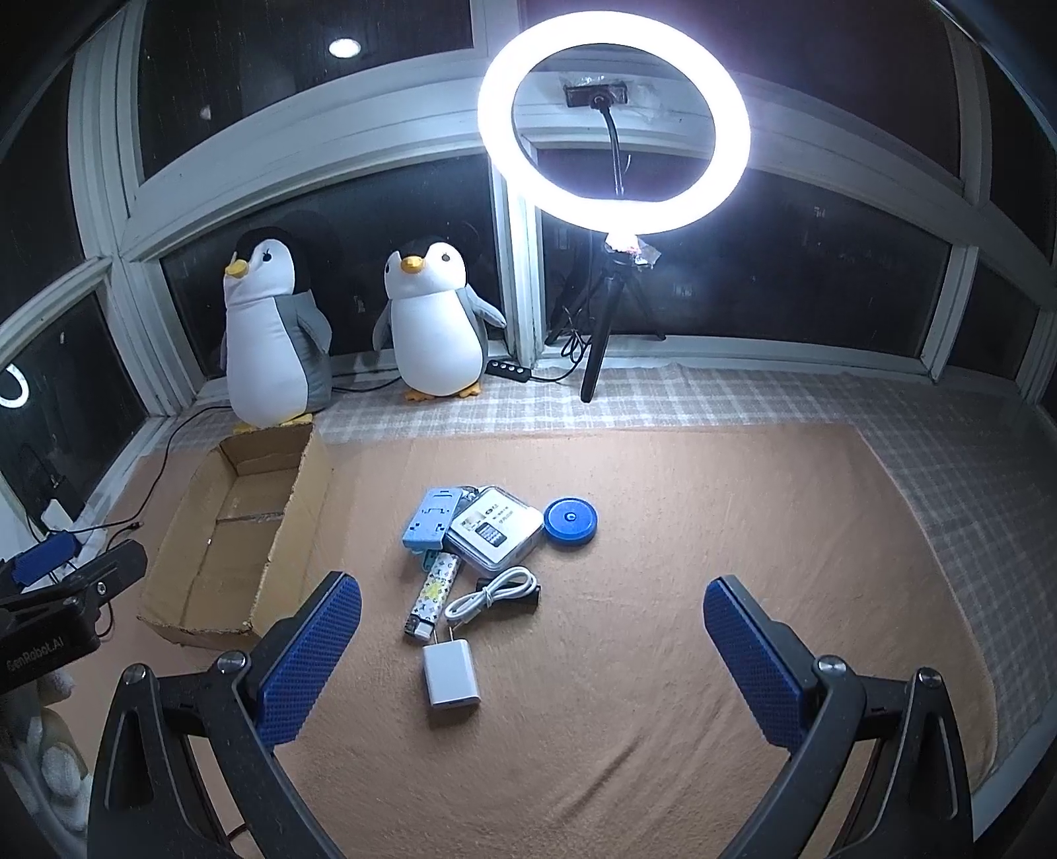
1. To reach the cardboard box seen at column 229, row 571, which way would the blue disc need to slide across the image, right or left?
left
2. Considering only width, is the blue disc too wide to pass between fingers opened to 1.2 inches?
Yes.
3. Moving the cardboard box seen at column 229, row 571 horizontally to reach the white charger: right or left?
right
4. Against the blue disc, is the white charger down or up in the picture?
down
